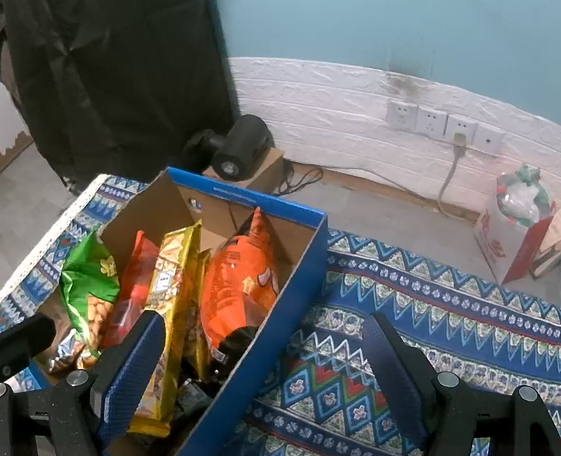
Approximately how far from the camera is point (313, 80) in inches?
32.32

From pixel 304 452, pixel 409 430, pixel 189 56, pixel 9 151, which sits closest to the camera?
pixel 409 430

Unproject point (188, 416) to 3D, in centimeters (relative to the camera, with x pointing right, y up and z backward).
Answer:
(-7.9, -16.6, -22.7)

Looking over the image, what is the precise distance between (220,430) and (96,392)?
0.210 meters

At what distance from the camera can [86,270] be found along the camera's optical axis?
0.257m

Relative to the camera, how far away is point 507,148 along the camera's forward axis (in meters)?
0.658

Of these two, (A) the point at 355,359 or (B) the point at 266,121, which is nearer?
(A) the point at 355,359

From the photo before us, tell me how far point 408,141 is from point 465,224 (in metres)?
0.330

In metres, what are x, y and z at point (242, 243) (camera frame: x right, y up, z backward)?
(-0.038, -0.016, -0.307)

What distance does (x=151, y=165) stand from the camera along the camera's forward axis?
778 mm

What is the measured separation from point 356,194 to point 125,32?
0.831 metres

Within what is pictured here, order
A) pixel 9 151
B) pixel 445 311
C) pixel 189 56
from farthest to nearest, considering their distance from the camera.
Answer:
pixel 9 151 → pixel 189 56 → pixel 445 311

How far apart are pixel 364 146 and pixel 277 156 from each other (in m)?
0.293

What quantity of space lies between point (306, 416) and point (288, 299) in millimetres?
122

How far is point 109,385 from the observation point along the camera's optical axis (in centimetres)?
6.6

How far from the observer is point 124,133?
0.654m

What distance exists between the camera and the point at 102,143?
0.636 m

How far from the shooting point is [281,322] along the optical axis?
27.1 cm

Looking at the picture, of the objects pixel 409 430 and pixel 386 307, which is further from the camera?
pixel 386 307

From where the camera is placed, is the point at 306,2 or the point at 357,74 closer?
the point at 306,2

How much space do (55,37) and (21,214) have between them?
124.3 cm

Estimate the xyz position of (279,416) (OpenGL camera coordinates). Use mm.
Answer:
(1, -186, -264)

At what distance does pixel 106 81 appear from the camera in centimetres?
54.7
